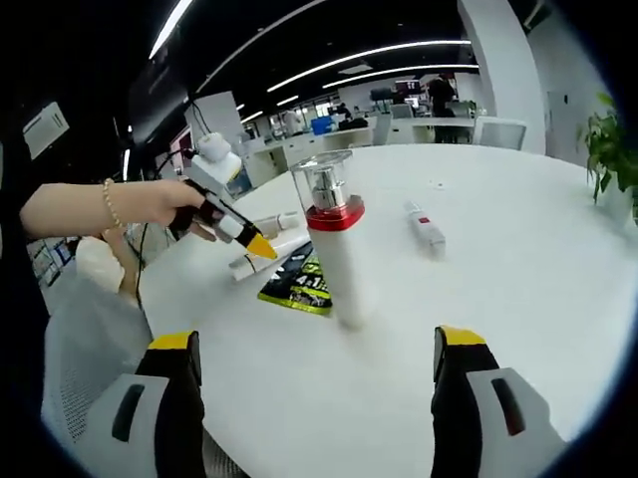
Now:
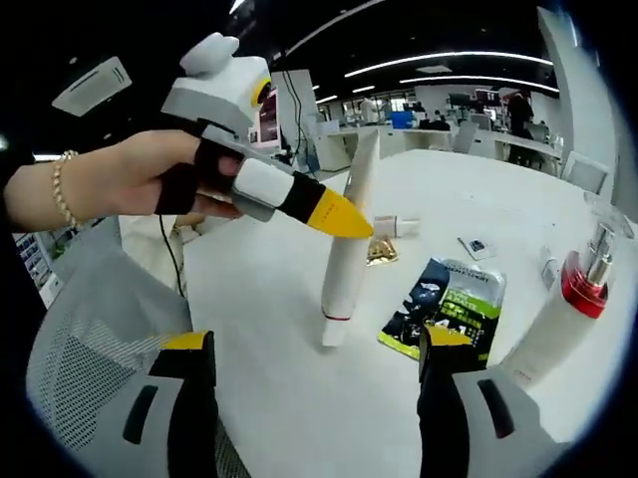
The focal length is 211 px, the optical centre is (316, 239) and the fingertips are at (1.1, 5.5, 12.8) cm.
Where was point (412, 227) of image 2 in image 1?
[292, 219]
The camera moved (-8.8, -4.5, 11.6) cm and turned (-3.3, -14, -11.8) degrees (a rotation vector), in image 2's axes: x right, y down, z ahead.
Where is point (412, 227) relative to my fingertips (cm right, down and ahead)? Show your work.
Same point in image 1: (292, 219)
Lens distortion: too large to triangulate
Depth by eye ≈ 31.8 cm
Right of the camera ≈ 15.6 cm
Down from the camera ≈ -2.0 cm
From the fingertips = (right, down, depth) - fingertips = (15.6, -2.0, 31.8) - (1.1, 5.5, 12.8) = (14.5, -7.5, 19.0) cm
Is that point where the fingertips would close? no
